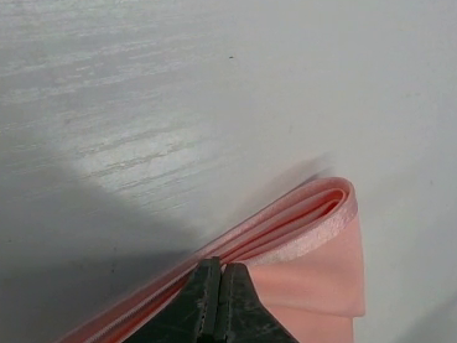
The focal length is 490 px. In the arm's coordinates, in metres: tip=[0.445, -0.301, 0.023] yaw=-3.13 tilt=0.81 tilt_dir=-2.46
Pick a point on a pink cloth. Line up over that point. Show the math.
Pink cloth: at (301, 251)
Going straight down, the gripper lands at: (209, 259)
Error right in the image ≈ 0.034 m
Error up in the image ≈ -0.006 m
Image right, in the arm's axes = (cos(yaw), sin(yaw)) = (cos(-3.13), sin(-3.13)) = (-1.000, -0.012)
Image up, in the arm's axes = (-sin(yaw), cos(yaw)) = (0.012, -1.000)
Move = error right * image right + error up * image up = 0.034 * (-1.000, -0.012) + (-0.006) * (0.012, -1.000) = (-0.034, 0.006) m
Goal = tip + move = (0.445, -0.301) + (-0.034, 0.006) = (0.411, -0.295) m
Length of the move = sqrt((-0.034)^2 + 0.006^2) = 0.035 m
Already lined up (within 0.02 m)? 0.035 >= 0.02, so no
